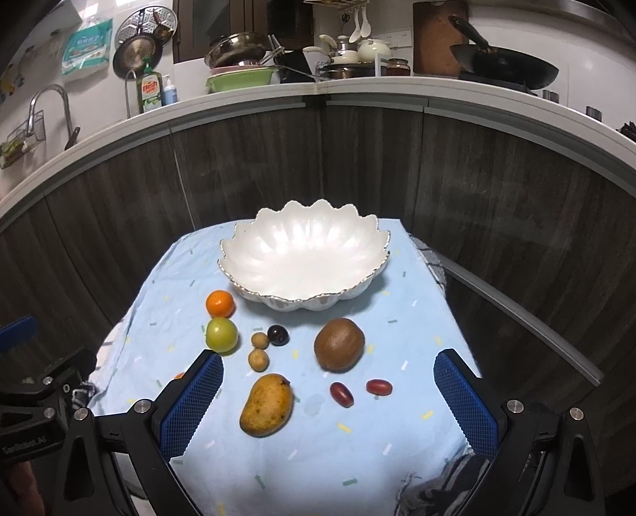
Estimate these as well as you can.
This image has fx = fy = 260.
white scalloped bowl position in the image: [304, 256]
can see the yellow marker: No.
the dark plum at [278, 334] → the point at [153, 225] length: 52.0 centimetres.
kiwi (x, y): [339, 344]
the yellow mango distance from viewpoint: 22.4 centimetres.
